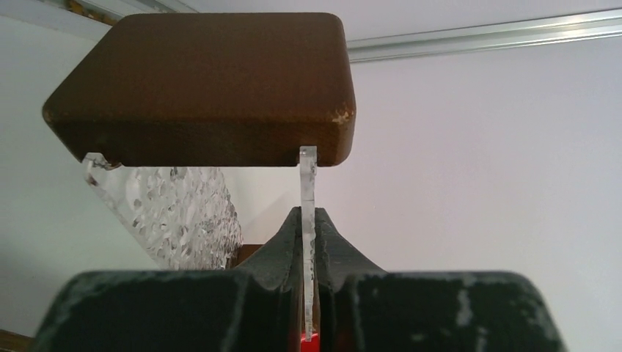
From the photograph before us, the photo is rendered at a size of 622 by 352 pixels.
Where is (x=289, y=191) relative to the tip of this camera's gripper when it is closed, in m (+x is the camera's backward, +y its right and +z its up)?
(-0.318, -0.033, -0.004)

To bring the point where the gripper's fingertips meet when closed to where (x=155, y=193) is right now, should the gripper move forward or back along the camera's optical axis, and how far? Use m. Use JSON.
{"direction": "back", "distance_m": 0.029}

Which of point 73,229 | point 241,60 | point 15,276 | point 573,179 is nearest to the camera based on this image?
point 241,60

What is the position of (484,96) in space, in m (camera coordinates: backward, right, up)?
(-0.487, 0.267, 0.126)

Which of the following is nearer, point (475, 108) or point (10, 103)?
point (10, 103)

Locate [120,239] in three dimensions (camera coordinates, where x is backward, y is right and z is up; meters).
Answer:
(-0.165, -0.101, -0.033)

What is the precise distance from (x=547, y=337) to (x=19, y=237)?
16.1 cm

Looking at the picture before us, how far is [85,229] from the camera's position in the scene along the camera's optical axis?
146mm

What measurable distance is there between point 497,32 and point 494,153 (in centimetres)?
17.9

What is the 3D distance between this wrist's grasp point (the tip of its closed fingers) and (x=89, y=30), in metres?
0.15

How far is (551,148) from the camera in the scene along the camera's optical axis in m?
0.48

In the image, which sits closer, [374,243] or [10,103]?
[10,103]

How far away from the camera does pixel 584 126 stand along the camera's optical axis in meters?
0.46

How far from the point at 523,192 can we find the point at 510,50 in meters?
0.22

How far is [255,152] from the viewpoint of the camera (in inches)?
3.45

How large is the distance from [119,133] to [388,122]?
0.48 metres

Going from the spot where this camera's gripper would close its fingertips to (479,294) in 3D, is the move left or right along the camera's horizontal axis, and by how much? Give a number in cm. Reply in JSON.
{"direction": "right", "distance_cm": 1.9}

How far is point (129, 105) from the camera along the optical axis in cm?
7.9

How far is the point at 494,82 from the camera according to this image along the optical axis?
0.48m

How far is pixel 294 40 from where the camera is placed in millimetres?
100

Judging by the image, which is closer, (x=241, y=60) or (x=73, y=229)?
(x=241, y=60)

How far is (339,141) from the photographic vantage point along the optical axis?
85 millimetres

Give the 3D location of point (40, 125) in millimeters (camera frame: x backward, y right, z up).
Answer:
(-128, -112, 21)

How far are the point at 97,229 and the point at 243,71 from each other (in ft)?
0.39

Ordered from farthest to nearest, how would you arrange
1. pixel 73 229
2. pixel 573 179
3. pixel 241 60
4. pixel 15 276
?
1. pixel 573 179
2. pixel 73 229
3. pixel 15 276
4. pixel 241 60

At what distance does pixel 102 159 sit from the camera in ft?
0.29

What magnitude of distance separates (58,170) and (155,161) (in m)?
0.08
